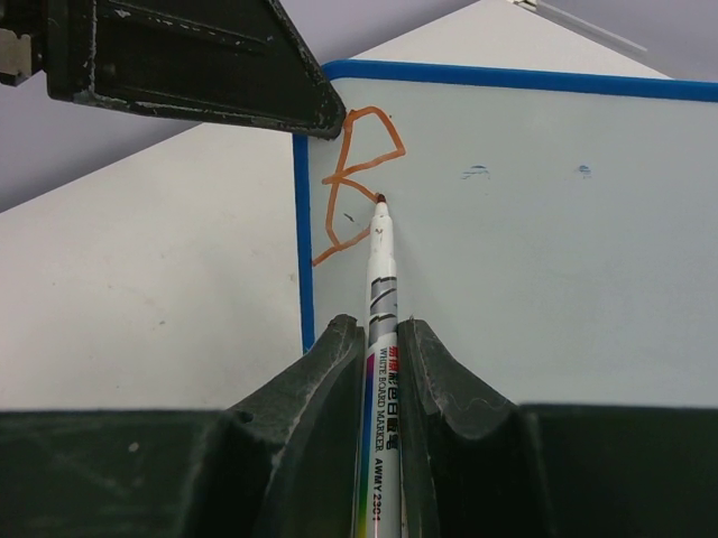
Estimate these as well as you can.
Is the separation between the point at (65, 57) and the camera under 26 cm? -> Yes
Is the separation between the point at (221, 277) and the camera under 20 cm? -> No
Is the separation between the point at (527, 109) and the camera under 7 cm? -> No
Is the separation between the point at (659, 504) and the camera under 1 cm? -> No
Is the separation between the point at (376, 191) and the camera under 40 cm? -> Yes
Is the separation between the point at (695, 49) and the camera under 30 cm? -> No
